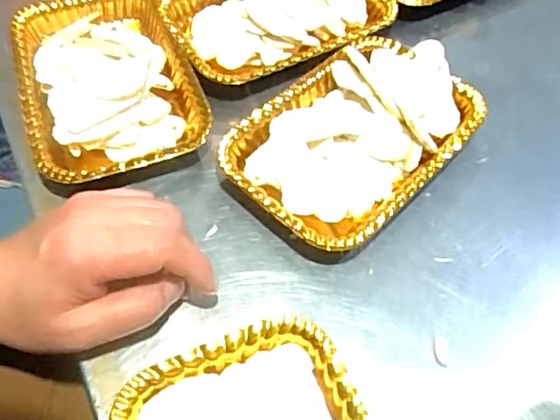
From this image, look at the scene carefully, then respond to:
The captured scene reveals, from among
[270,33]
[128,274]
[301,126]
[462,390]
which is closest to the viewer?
[128,274]

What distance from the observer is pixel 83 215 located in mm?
309

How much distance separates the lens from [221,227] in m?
0.372

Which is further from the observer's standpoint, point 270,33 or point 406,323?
point 270,33

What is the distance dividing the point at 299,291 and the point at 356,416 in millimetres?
81

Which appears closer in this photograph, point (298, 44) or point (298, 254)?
point (298, 254)

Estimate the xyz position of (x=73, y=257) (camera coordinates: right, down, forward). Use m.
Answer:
(-0.103, 0.023, 0.286)

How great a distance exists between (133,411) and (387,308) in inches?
6.13

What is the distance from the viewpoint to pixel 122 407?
0.967ft

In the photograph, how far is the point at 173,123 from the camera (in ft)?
1.345

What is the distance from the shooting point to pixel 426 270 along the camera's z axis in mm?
367

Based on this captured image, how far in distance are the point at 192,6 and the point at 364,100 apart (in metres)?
0.176

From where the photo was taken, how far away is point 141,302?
0.309 meters

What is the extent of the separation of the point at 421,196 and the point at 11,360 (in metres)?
0.298

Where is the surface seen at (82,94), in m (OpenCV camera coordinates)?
(-0.140, -0.082, 0.393)

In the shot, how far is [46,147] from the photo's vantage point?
37.8 cm

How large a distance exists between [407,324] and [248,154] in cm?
15.5

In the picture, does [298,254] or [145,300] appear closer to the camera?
[145,300]

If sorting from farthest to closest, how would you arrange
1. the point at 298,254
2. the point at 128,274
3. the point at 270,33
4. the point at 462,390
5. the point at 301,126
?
the point at 270,33 > the point at 301,126 > the point at 298,254 > the point at 462,390 > the point at 128,274

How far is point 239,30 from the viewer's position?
1.485 feet

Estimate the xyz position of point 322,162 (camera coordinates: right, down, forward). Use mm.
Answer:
(30, -34, 400)

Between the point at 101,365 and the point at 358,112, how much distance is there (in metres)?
0.240

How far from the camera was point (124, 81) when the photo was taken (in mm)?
391
